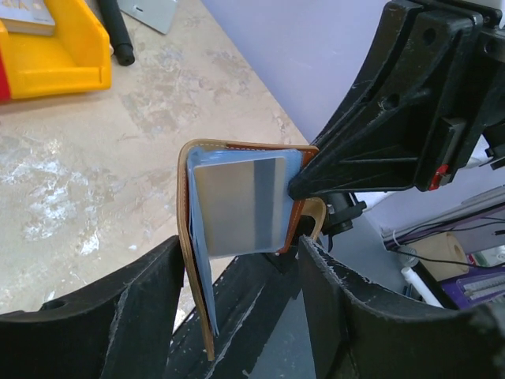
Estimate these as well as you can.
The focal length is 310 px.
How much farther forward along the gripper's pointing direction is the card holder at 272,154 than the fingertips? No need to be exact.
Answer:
~6 centimetres.
